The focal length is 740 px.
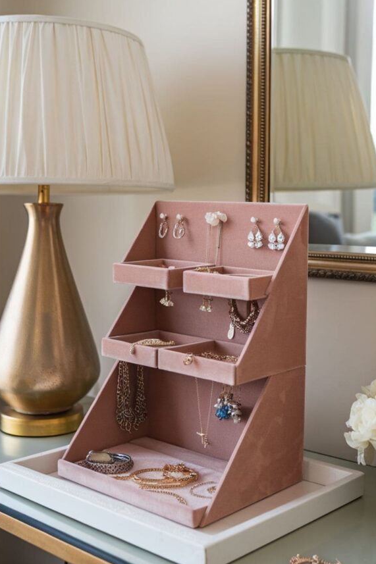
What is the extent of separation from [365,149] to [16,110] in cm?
50

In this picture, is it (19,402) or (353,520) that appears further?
(19,402)

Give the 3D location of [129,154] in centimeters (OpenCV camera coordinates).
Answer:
(-9, -19, 109)

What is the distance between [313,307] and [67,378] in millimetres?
408

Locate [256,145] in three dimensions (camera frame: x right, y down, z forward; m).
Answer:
(0.11, -0.22, 1.18)

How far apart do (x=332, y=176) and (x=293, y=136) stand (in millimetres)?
94

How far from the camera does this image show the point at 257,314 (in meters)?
0.95

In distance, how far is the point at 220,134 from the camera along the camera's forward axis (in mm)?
1257

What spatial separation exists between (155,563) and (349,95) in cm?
68

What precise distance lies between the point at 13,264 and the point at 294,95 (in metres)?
0.83

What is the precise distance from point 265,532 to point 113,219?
0.80 m

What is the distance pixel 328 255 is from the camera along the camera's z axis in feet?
3.64

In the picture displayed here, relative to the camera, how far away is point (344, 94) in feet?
3.49

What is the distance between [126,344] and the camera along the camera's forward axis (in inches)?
37.8

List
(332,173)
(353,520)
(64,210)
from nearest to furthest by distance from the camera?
(353,520) → (332,173) → (64,210)

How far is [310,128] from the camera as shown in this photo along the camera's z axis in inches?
43.5

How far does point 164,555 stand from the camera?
0.78 metres

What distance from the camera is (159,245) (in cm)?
108

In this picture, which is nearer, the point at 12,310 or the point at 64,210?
the point at 12,310

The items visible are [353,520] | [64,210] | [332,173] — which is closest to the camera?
[353,520]

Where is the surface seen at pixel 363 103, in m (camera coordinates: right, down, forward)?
(0.25, -0.25, 1.05)

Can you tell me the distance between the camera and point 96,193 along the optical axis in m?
1.37
